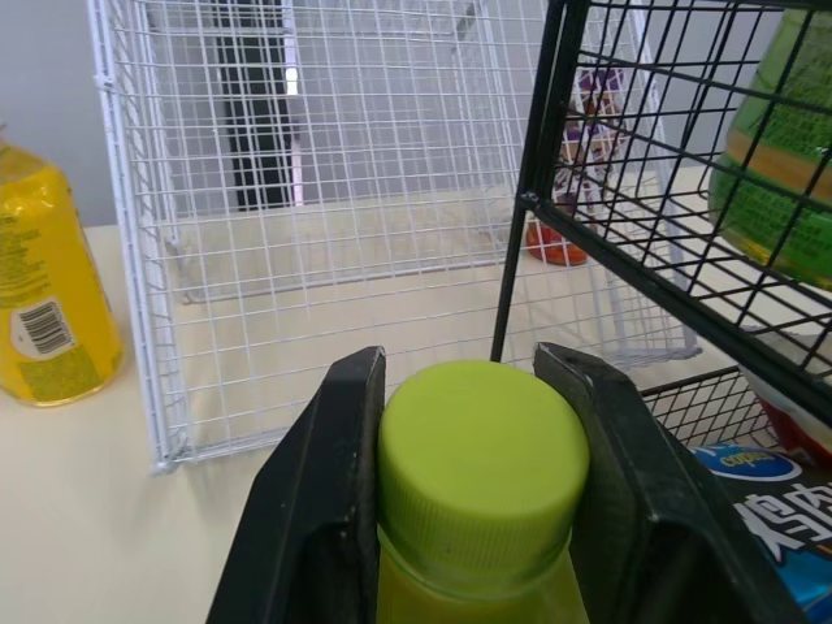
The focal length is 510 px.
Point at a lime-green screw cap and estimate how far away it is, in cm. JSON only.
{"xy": [480, 468], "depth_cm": 6.7}
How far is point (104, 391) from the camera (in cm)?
29.1
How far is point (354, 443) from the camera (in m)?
0.06
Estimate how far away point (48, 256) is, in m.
0.24
